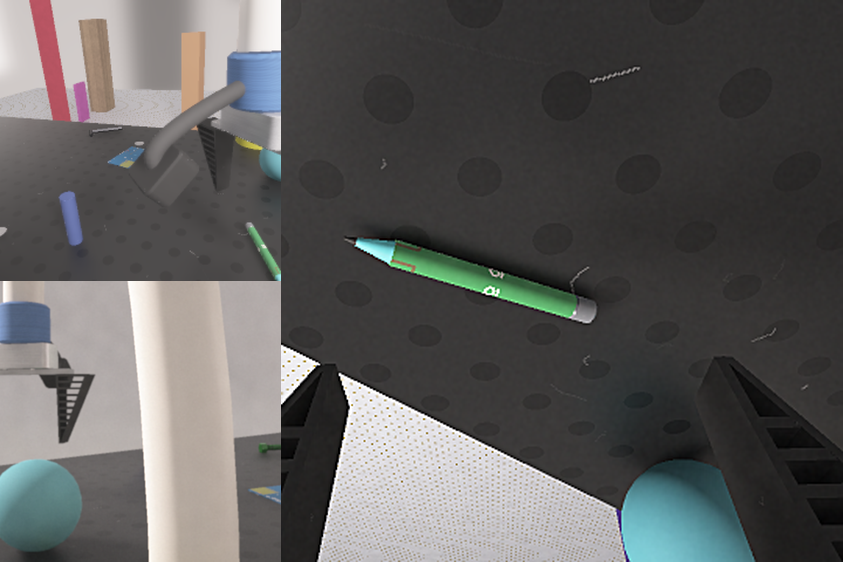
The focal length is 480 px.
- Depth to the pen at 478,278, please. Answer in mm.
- 157 mm.
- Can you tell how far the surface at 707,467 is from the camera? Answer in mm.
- 253 mm.
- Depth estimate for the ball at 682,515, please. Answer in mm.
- 227 mm.
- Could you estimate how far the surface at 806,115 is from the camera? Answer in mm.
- 143 mm.
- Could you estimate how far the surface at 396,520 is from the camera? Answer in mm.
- 2230 mm.
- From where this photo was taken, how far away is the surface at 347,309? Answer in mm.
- 169 mm.
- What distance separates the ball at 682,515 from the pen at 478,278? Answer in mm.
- 152 mm.
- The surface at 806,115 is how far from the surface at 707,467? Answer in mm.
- 177 mm.
